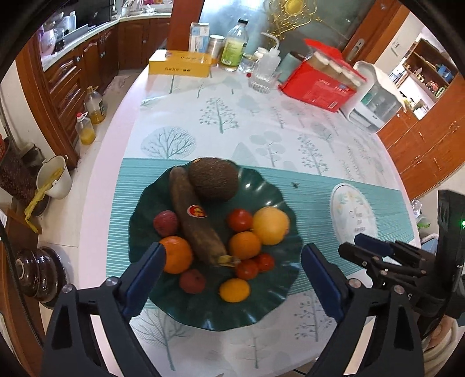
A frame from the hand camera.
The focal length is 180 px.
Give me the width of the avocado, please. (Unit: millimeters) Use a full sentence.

The physical width of the avocado comes out to 66 mm.

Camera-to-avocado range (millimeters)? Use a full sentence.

The avocado sits 224 mm from the camera.

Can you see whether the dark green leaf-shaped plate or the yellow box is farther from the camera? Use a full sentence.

Of the dark green leaf-shaped plate and the yellow box, the more distant from the viewpoint is the yellow box.

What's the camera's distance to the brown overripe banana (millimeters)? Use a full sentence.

The brown overripe banana is at a depth of 208 mm.

